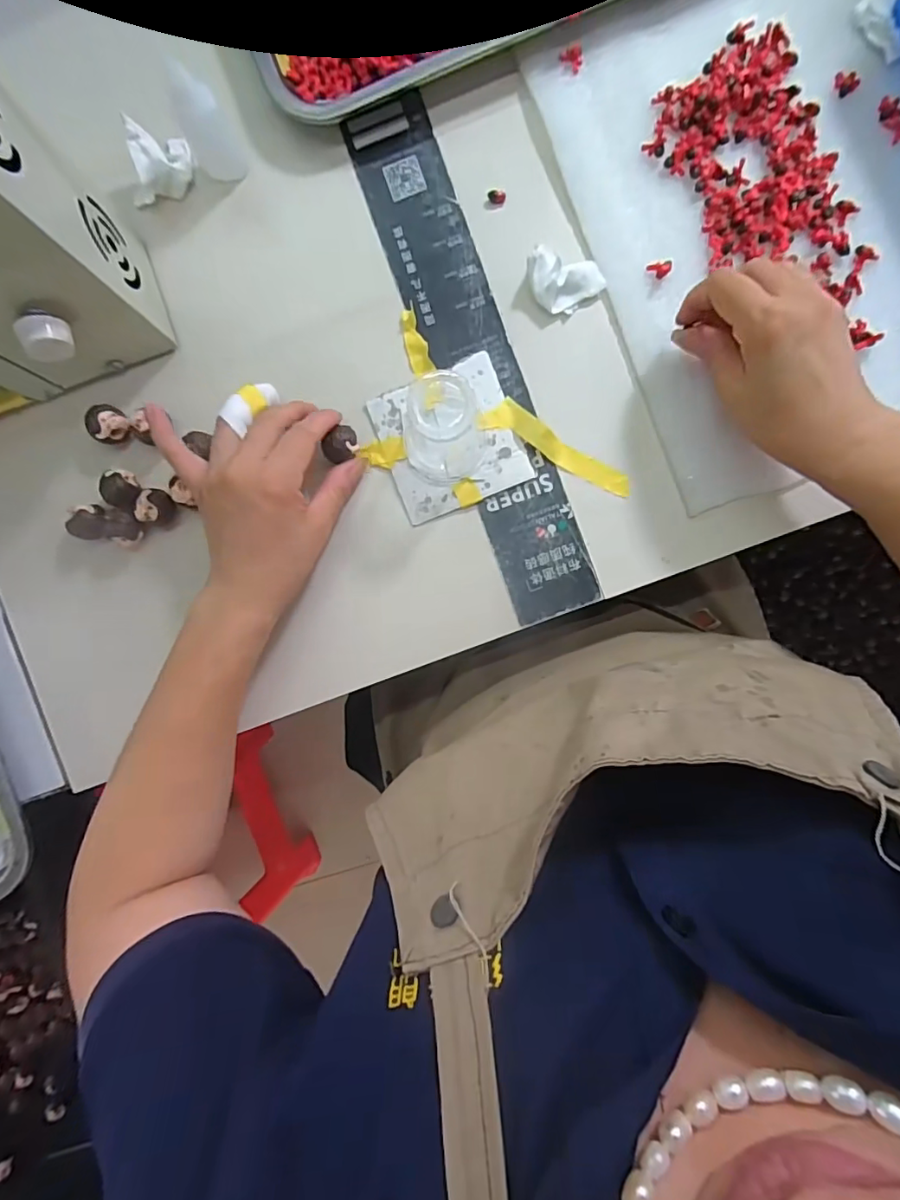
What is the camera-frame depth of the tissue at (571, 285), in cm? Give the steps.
Opposite edges: (528, 280), (606, 281)
Actual span across the line of sight ≈ 5.1 cm
Apparent span = √((606 - 528)² + (281 - 280)²) = 78 px
Focal length ≈ 520 px
Distance from the camera = focal length × actual span / apparent span = 520 × 5.1 / 78 = 34.0 cm
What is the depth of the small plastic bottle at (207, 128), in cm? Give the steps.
Opposite edges: (173, 58), (230, 183)
Actual span across the line of sight ≈ 8.6 cm
Apparent span = √((230 - 173)² + (183 - 58)²) = 137 px
Distance from the camera = focal length × actual span / apparent span = 520 × 8.6 / 137 = 32.6 cm
